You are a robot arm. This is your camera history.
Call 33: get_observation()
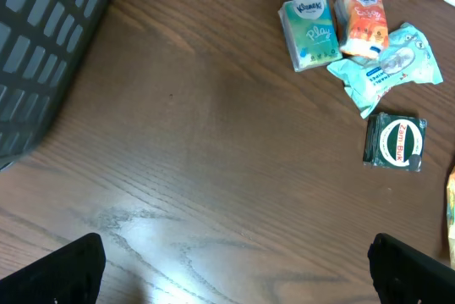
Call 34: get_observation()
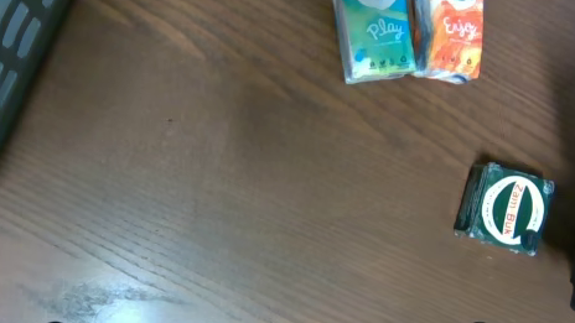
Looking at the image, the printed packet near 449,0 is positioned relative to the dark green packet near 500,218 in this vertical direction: up.
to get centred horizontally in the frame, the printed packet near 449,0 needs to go left.
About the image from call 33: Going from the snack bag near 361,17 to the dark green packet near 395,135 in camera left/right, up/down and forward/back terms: 0.055 m right, 0.122 m down and 0.034 m forward.
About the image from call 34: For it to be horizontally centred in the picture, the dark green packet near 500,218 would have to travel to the left.
